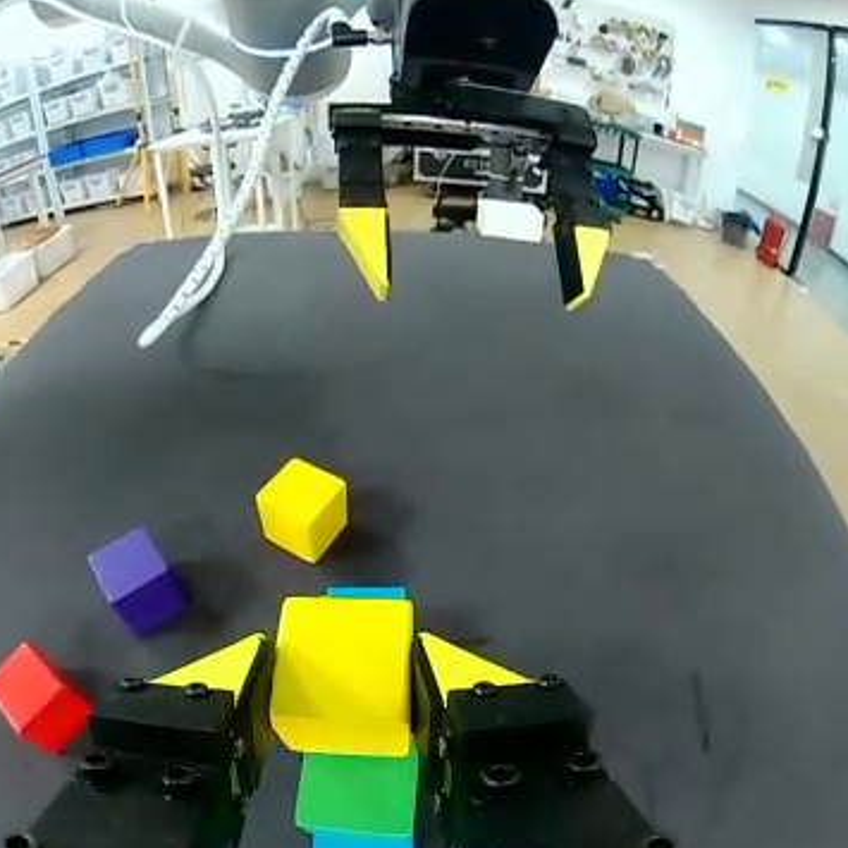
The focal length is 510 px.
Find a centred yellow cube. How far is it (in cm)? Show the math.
Pixel: (304, 505)
Opposite edges: (282, 545), (322, 472)
Size in pixels = sqrt((322 - 282)^2 + (545 - 472)^2) = 83 px
True size: about 3.9 cm
Depth = focal length * true size / size in pixels = 510 * 3.9 / 83 = 24.0 cm
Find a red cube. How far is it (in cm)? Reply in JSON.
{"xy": [34, 696], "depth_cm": 14.7}
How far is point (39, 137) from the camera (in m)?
3.189
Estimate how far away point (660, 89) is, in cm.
285.6
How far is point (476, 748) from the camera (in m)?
0.064
